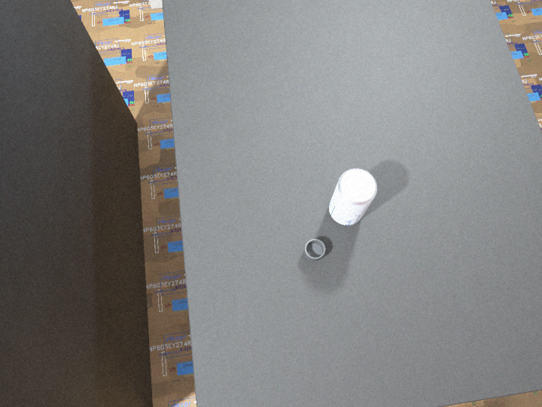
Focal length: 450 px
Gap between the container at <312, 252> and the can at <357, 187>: 5 cm
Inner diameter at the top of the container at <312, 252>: 3 cm
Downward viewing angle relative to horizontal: 70°
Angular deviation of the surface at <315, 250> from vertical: 90°
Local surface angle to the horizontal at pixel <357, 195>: 0°
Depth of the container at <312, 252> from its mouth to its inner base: 2 cm
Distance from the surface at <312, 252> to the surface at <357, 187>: 16 cm
